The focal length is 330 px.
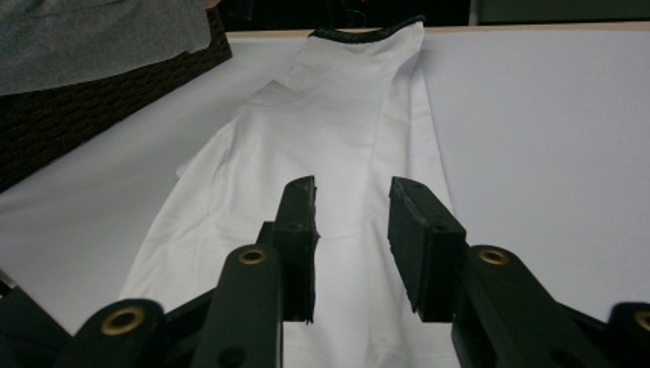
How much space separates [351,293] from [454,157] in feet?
0.45

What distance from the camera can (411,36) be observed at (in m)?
0.40

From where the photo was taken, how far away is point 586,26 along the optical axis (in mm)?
428

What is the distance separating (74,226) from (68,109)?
18.4 centimetres

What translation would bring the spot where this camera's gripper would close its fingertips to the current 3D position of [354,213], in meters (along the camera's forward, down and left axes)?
(0.119, 0.015, -0.012)

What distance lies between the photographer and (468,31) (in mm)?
470

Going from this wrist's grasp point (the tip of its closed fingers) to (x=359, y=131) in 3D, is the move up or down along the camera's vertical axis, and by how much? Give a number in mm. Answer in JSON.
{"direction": "up", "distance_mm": 55}

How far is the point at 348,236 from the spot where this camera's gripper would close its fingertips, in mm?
109

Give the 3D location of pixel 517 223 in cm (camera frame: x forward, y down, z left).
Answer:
(20.1, 2.4, -11.7)

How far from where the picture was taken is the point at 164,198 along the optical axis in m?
0.29

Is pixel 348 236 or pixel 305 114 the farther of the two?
pixel 305 114

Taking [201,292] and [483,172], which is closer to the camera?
[201,292]

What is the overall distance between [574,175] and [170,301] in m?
0.27

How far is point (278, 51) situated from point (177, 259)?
0.41m

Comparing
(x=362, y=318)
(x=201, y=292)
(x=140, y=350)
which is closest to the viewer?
(x=140, y=350)

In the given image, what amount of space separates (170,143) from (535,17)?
5.494 feet

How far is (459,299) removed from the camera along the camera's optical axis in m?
0.07

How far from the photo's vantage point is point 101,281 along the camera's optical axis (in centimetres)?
23.0

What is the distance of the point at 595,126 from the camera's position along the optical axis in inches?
10.00

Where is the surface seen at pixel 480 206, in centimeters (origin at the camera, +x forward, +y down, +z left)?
(21.6, 1.5, -10.2)

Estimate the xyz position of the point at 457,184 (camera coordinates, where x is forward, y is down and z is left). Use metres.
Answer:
(0.235, 0.001, -0.094)

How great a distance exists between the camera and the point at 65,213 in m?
0.30

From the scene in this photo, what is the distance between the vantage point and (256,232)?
0.774ft

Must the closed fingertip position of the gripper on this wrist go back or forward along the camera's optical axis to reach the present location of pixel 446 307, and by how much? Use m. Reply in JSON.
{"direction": "back", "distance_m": 0.036}

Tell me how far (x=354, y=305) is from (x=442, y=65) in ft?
1.01

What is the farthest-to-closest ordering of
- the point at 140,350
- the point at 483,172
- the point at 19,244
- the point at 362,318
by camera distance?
the point at 19,244 > the point at 483,172 > the point at 362,318 > the point at 140,350

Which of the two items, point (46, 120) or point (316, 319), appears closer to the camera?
point (316, 319)
